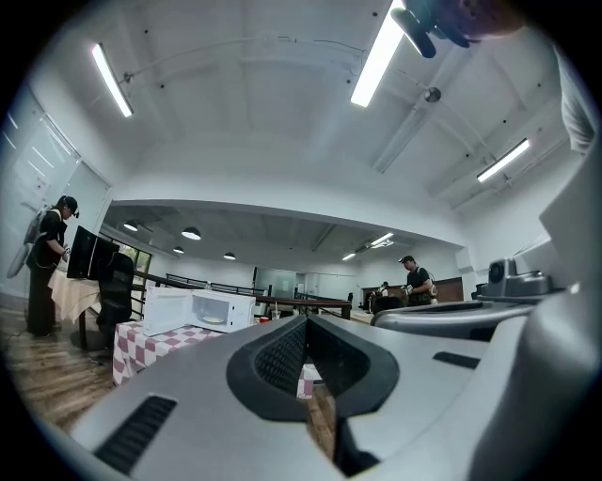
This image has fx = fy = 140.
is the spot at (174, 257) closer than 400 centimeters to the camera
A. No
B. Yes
A. No
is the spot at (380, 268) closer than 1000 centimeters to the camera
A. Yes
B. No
A. Yes
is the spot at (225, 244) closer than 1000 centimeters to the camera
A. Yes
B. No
A. Yes
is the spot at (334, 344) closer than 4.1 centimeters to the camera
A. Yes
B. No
B. No
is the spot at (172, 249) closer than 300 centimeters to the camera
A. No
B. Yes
A. No
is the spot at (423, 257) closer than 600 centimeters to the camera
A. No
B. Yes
B. Yes
